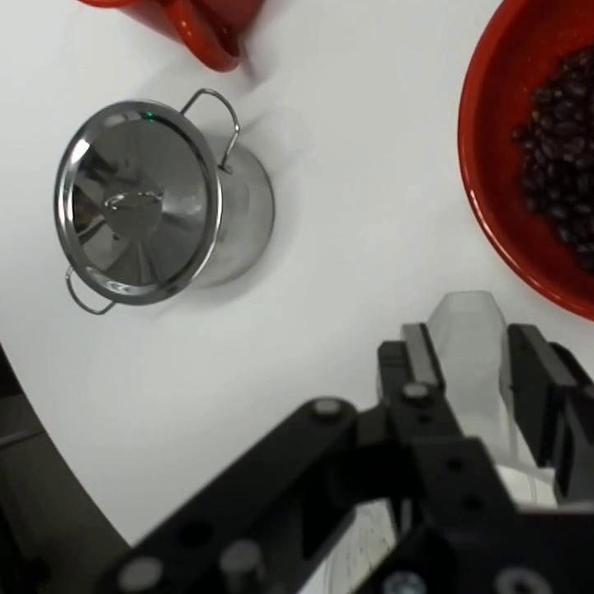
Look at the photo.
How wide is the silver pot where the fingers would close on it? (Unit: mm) 110
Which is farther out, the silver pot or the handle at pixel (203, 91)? handle
